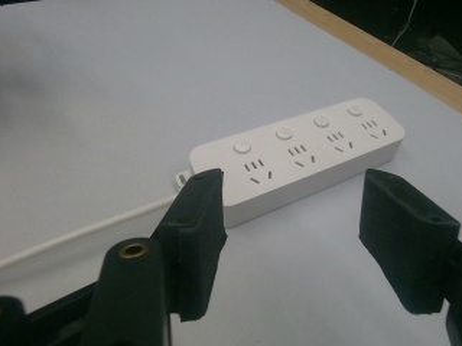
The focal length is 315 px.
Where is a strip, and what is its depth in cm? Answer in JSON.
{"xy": [299, 162], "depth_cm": 26.3}
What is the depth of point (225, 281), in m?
0.225
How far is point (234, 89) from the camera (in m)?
0.375
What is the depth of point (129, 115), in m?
0.326
